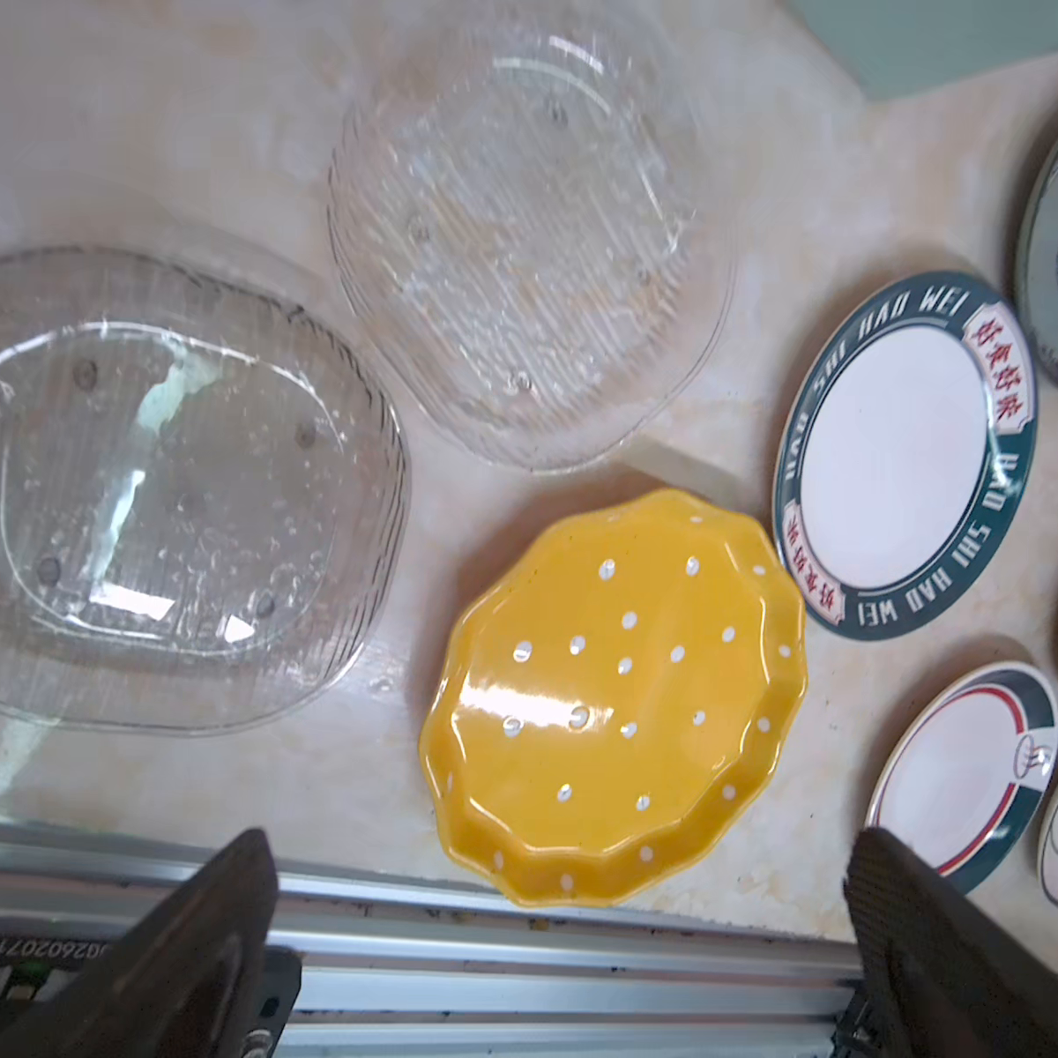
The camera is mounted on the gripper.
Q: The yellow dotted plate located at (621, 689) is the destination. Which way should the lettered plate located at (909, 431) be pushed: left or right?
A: Left.
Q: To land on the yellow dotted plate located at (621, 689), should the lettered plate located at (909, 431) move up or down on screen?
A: Down.
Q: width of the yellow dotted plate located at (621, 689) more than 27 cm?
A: No.
